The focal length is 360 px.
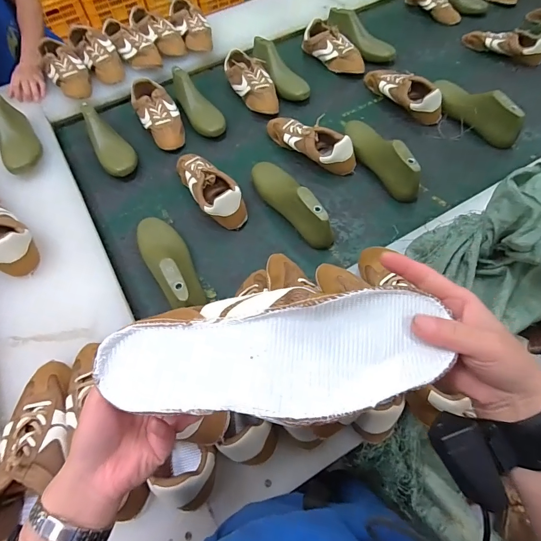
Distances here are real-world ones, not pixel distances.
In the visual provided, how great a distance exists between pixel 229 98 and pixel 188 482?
991 millimetres

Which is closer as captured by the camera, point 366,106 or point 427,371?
point 427,371

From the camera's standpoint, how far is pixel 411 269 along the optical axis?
279 mm

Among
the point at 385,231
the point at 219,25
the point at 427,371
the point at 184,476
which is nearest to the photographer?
the point at 427,371

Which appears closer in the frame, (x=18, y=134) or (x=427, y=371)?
(x=427, y=371)

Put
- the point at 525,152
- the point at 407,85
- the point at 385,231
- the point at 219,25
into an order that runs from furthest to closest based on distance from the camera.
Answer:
the point at 219,25
the point at 407,85
the point at 525,152
the point at 385,231

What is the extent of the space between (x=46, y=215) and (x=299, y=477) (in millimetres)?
741

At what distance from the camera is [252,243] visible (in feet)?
2.524

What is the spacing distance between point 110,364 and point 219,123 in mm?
822

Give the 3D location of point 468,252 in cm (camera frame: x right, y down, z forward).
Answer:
(32.3, -2.9, 58.4)

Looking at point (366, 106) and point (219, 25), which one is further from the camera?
point (219, 25)

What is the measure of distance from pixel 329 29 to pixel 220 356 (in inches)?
46.33

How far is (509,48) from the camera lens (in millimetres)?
1028

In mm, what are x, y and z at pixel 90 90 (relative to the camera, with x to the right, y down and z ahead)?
(-517, -515, 1026)

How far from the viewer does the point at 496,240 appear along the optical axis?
22.15 inches

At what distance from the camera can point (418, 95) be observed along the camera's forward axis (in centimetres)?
94.7

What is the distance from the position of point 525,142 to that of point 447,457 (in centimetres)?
89.4

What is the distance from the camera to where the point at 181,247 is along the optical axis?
741 millimetres

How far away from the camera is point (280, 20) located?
1.201 meters

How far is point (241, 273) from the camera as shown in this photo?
73.9 cm

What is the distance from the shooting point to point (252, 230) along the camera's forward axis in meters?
0.786

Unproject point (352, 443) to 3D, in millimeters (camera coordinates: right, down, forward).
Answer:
(117, 246, 510)

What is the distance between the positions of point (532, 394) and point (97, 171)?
3.164ft
